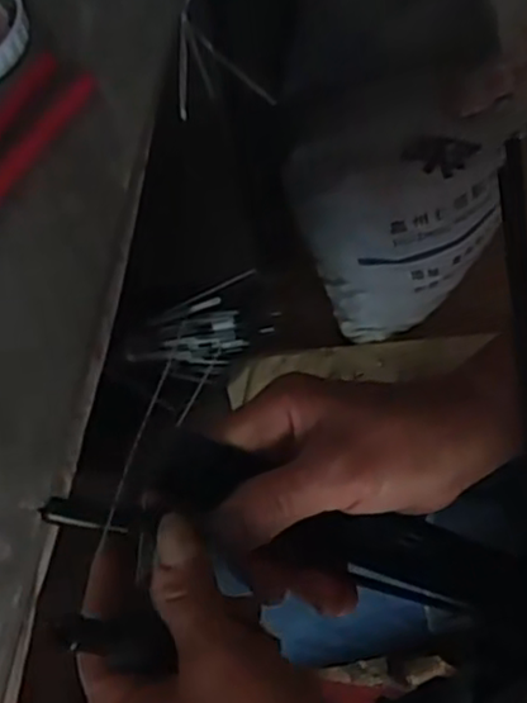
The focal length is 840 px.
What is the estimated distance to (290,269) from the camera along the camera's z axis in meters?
1.267

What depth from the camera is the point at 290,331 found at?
4.360 feet

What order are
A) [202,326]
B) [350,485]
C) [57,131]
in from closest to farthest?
[350,485] < [57,131] < [202,326]

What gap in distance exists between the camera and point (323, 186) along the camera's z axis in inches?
41.76

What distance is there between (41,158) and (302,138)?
2.236 feet

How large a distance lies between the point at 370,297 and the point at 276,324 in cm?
15.6

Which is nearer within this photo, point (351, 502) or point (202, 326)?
point (351, 502)

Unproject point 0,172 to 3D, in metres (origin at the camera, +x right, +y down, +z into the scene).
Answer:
(-0.135, -0.090, 0.464)

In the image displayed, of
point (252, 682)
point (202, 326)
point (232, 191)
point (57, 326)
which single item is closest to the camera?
point (252, 682)

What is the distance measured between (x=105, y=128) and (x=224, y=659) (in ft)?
1.042

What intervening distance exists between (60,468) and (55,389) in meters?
0.041

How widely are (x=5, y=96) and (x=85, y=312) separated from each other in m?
0.143

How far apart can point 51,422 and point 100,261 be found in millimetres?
95

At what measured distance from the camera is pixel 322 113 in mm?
1083

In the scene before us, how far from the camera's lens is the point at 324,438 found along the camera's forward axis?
1.060ft

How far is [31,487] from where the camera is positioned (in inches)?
15.28

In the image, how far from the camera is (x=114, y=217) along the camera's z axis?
0.468 meters

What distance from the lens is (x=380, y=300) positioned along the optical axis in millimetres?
1260

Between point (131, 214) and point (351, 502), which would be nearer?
point (351, 502)

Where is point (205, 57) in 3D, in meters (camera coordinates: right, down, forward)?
(-0.057, -0.298, 0.928)

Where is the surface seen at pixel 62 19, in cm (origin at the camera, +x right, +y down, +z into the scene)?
(-11.7, -19.2, 54.0)

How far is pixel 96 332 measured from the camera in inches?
17.36

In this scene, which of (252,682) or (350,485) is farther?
(350,485)
